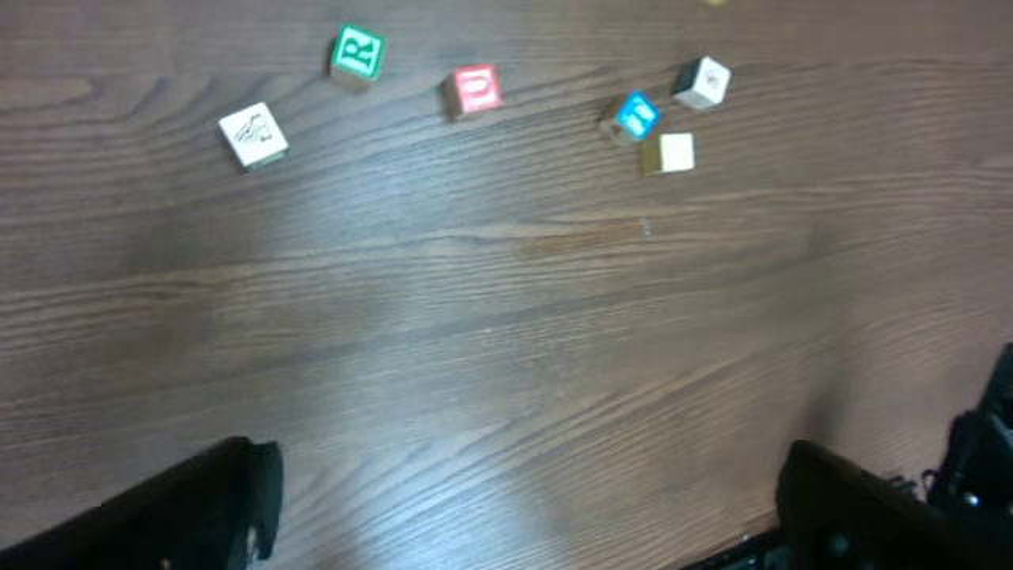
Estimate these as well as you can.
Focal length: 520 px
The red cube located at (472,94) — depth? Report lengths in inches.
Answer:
14.4 in
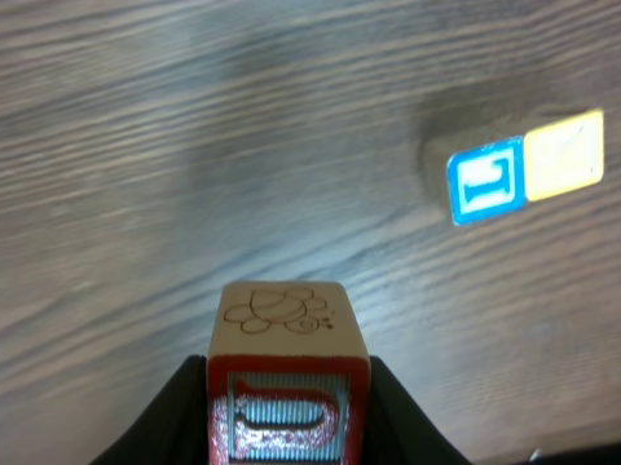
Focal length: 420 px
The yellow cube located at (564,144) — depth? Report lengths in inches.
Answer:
6.4 in
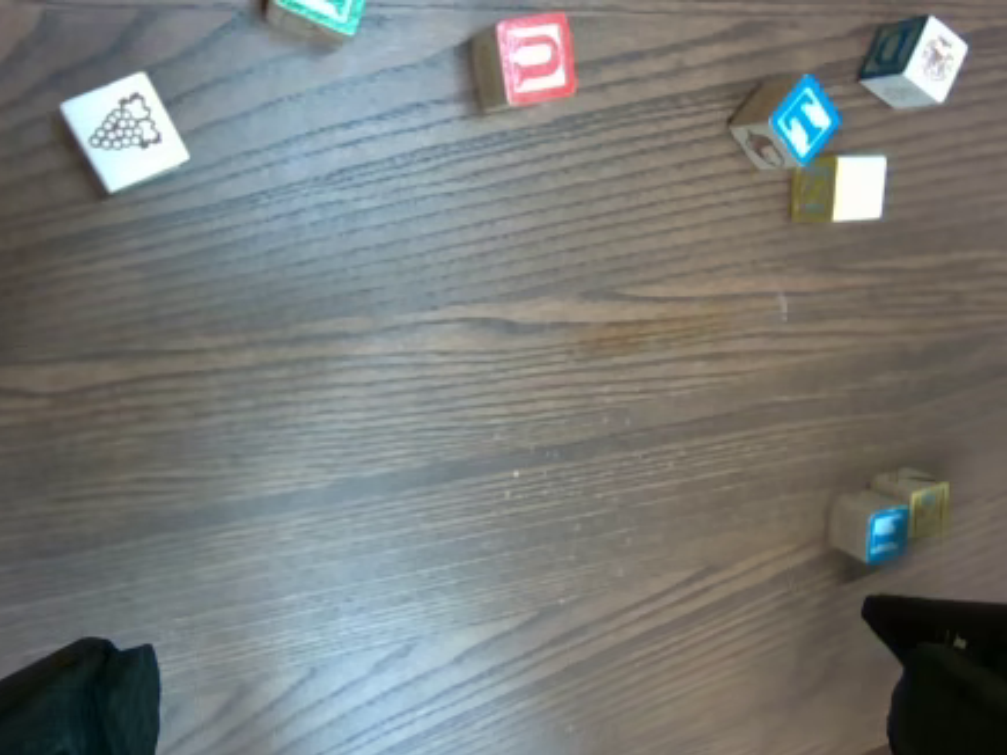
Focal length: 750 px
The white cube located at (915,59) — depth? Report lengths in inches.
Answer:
13.9 in
